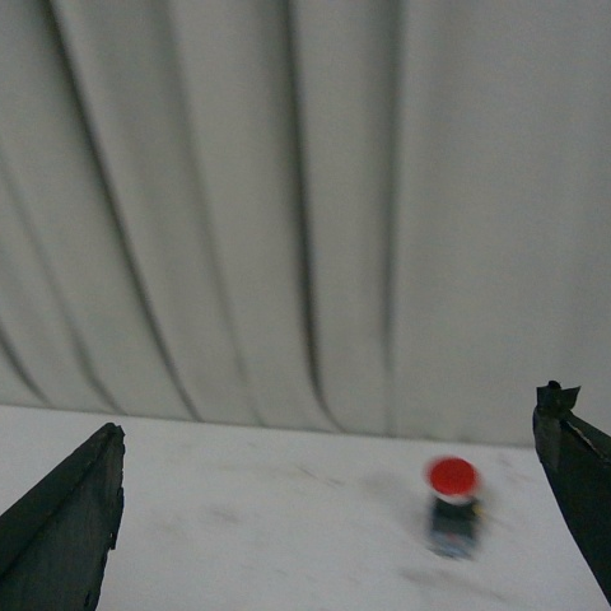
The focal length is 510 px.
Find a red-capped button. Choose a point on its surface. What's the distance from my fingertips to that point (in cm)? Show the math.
Where the fingertips would meet: pixel (307, 425), depth ≈ 10.0 cm
Red-capped button: pixel (452, 476), depth ≈ 37.2 cm
Ahead = object depth - fingertip depth = 37.2 - 10.0 = 27.2 cm
Right of the fingertips ≈ 12.8 cm
Down from the fingertips ≈ 9.9 cm
Total distance = sqrt(ahead^2 + right^2 + down^2) = sqrt(27.2^2 + 12.8^2 + 9.9^2) = 31.6 cm
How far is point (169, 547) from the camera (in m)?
0.44
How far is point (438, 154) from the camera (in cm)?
34.5
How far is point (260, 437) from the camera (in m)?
0.56
